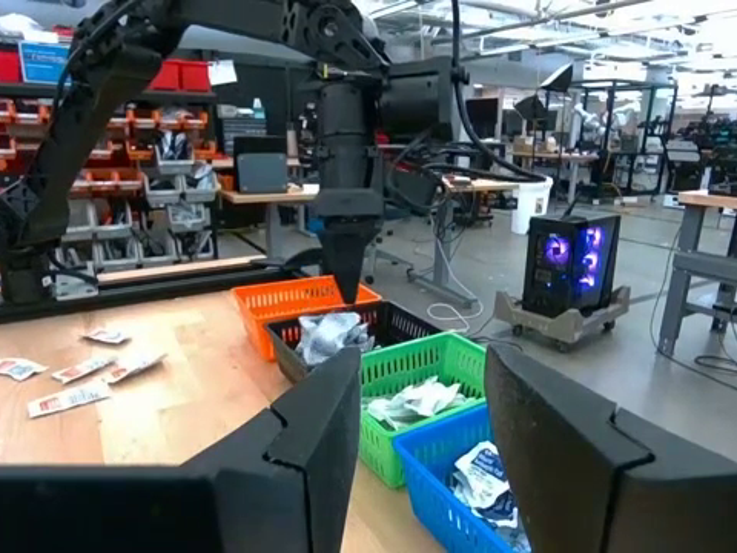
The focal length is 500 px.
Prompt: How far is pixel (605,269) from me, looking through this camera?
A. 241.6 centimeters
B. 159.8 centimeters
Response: A

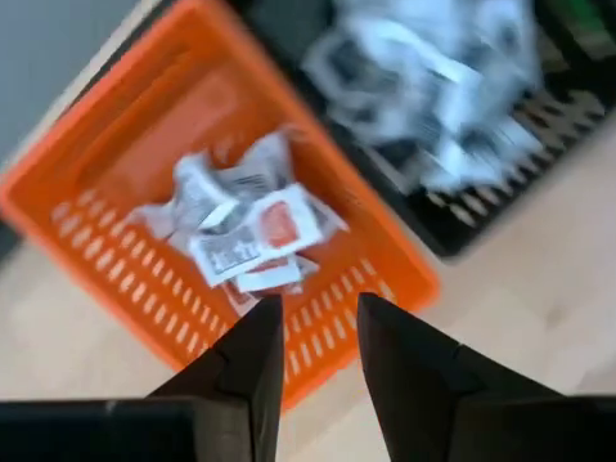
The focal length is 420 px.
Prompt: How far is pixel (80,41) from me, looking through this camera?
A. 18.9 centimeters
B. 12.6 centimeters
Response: A

